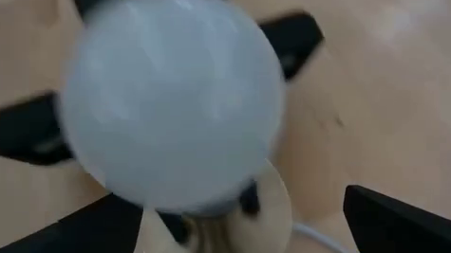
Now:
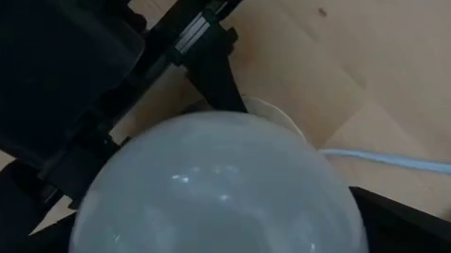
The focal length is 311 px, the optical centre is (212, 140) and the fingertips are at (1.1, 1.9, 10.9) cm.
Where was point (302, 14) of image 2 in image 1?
[321, 117]
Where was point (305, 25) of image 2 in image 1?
[323, 125]
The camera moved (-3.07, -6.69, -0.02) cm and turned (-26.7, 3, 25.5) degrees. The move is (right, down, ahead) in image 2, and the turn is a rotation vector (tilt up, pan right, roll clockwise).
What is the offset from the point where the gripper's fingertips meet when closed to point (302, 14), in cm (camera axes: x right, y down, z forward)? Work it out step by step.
In image 1: (321, 117)
Lens distortion: small
With the camera's turn undone = (321, 117) rotated by (26.7, -3, -25.5) degrees = (263, -93)
Shift in y = -93 - 14 = -107 px
Pixels from centre = -93 - 140 = -233 px
Depth = (focal length · move down - pixels from centre · move ahead) / shift = (311 · (-6.69) - (-233) · (-0.02)) / (-107) = (-2080.59 - 4.66) / (-107) = -2085.25 / (-107) = 19.5 cm
Right of the camera ≈ 5.7 cm
Down from the camera ≈ -8.0 cm
Offset = (right, down, depth) - fingertips = (5.7, -8.0, 19.5) - (1.1, 1.9, 10.9) = (4.6, -9.9, 8.6) cm
Between the fingers? no
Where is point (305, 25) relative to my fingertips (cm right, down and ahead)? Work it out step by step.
In image 1: (323, 125)
Lens distortion: small
With the camera's turn undone = (323, 125) rotated by (26.7, -3, -25.5) degrees = (268, -84)
Shift in y = -84 - 25 = -109 px
Pixels from centre = -84 - 140 = -224 px
Depth = (focal length · move down - pixels from centre · move ahead) / shift = (311 · (-6.69) - (-224) · (-0.02)) / (-109) = (-2080.59 - 4.48) / (-109) = -2085.07 / (-109) = 19.1 cm
Right of the camera = (x - centre x) · depth / focal length = (305 - 212) · 19.1 / 311 = 5.7 cm
Down from the camera = (y - centre y) · depth / focal length = (25 - 140) · 19.1 / 311 = -7.1 cm
Offset = (right, down, depth) - fingertips = (5.7, -7.1, 19.1) - (1.1, 1.9, 10.9) = (4.6, -9.0, 8.2) cm
Between the fingers? no
